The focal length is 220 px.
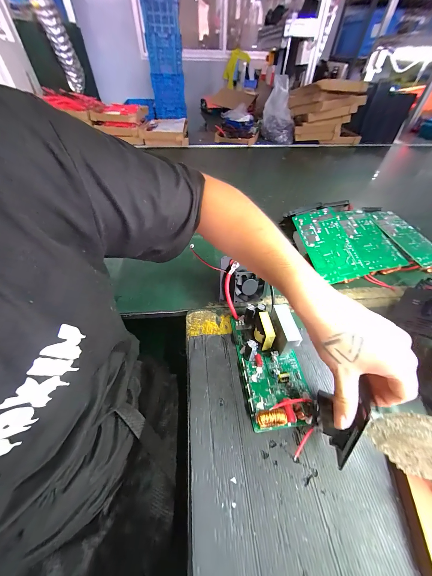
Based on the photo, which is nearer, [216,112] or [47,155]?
[47,155]

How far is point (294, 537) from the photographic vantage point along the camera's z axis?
0.232 m

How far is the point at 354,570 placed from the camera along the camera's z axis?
0.713 ft

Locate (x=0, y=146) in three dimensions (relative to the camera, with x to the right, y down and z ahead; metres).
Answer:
(-0.126, -0.083, 0.126)

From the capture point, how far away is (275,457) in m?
0.277

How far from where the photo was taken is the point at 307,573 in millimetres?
217

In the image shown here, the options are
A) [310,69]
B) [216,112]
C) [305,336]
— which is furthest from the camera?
[216,112]

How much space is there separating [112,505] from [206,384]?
215 millimetres

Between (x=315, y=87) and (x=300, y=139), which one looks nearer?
(x=315, y=87)

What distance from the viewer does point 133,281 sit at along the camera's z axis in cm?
46.8

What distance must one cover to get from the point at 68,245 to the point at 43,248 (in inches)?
0.74

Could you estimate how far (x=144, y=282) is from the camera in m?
0.473

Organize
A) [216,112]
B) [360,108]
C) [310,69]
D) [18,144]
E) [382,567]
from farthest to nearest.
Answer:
[216,112] → [310,69] → [360,108] → [382,567] → [18,144]

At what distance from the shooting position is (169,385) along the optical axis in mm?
439

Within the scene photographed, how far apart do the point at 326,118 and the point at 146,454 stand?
1.471m

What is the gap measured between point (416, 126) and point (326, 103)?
81.4 centimetres

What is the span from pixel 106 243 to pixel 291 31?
62.17 inches

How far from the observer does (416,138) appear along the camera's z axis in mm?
1306

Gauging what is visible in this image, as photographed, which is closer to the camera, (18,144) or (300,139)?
(18,144)

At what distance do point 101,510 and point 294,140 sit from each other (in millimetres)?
1541

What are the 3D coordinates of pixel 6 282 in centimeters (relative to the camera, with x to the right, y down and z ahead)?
(-14.5, -0.4, 14.9)

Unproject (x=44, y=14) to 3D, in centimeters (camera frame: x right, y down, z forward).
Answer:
(-90.1, -143.6, 113.5)

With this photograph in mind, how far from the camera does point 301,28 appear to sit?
3.393 feet
